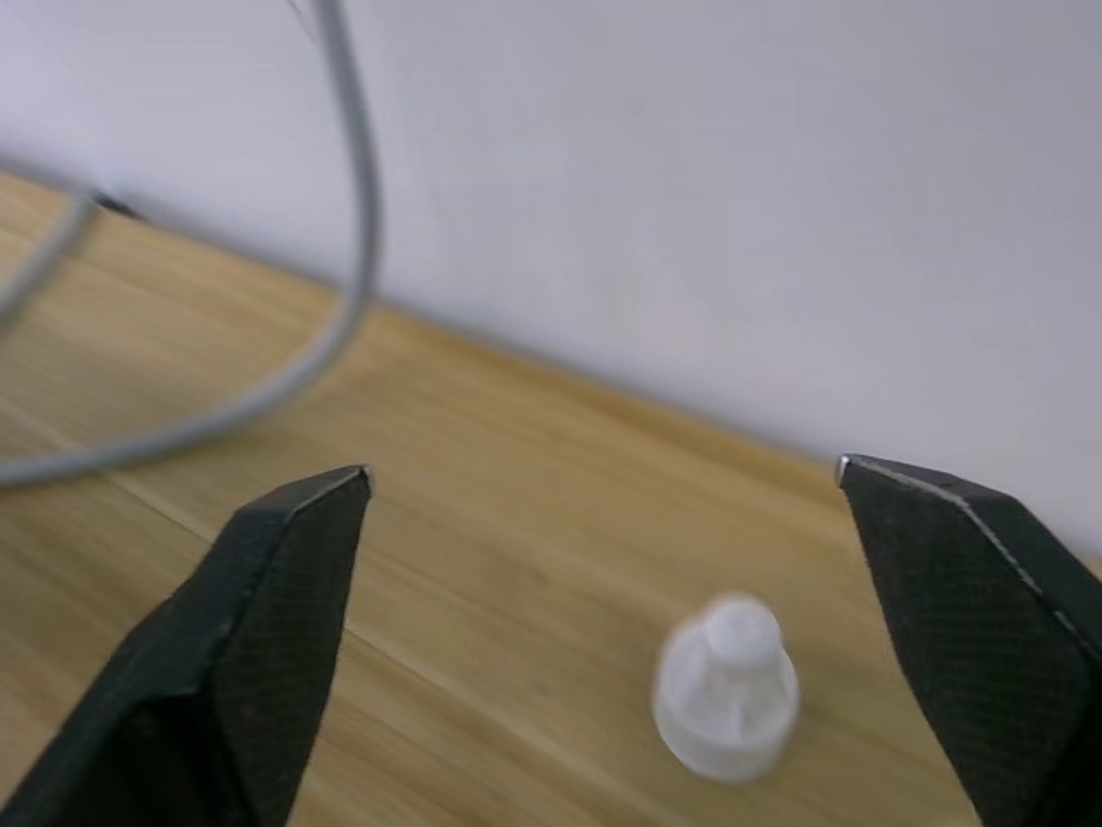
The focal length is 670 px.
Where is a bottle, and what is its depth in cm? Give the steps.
Position in the image: (725, 698)
Edges: (659, 673), (797, 701)
Size in pixels = sqrt((797 - 659)^2 + (701 - 673)^2) = 141 px
True size: about 3.0 cm
Depth = focal length * true size / size in pixels = 670 * 3.0 / 141 = 14.3 cm
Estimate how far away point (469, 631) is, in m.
0.171
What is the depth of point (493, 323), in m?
0.243
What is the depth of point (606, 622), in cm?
17.1
